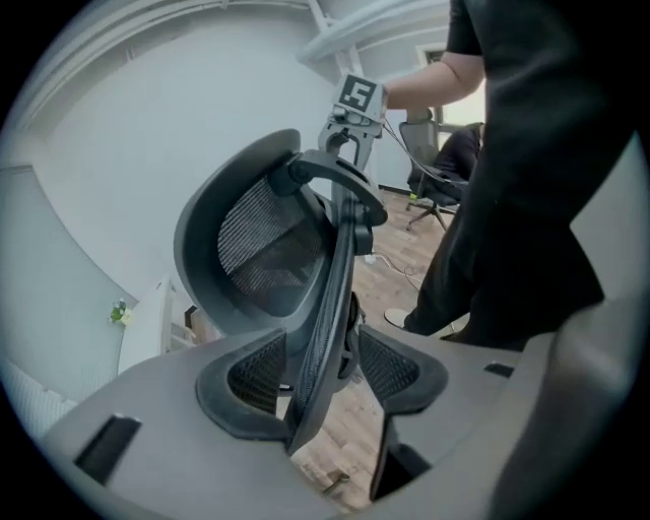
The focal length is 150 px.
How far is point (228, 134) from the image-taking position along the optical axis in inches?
41.04

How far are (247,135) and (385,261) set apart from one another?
1.826 meters

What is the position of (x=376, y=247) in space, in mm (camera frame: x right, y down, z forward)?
(536, -114, 1562)

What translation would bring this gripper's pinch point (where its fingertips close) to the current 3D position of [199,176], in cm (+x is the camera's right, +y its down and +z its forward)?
(-115.1, -80.1, 95.5)

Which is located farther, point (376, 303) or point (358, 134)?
point (376, 303)

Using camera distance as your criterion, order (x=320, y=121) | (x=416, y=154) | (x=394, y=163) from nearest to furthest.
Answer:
(x=416, y=154), (x=320, y=121), (x=394, y=163)

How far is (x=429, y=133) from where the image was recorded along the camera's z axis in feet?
3.898

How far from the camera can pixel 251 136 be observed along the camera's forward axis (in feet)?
3.890

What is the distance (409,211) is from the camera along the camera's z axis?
5.932 ft

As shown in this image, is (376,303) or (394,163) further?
(394,163)

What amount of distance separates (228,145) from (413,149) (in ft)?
5.757

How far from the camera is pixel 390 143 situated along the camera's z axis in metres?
1.740

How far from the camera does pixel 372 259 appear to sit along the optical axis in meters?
1.461

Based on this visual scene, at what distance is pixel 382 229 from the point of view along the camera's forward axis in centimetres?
171.9

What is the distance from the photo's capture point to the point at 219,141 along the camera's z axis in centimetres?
103.2

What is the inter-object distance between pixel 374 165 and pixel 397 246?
133.5cm

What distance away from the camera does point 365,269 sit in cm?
141.0

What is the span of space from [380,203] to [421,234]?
170.5cm

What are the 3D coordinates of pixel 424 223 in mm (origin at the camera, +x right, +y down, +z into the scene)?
(1168, -405, 1610)

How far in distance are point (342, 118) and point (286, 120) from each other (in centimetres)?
169.6

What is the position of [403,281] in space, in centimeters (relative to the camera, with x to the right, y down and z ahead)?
(67.2, 20.4, 122.2)

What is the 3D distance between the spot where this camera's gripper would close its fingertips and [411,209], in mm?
2177

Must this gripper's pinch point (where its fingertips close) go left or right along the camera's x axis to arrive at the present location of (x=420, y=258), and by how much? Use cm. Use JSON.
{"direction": "right", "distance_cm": 90.5}

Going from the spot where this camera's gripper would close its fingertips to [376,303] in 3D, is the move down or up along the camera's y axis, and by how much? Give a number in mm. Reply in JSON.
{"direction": "down", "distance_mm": 309}

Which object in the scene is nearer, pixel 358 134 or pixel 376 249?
pixel 358 134

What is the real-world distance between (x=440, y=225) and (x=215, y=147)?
2.466 meters

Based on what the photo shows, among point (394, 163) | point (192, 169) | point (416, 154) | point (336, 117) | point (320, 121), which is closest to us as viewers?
point (336, 117)
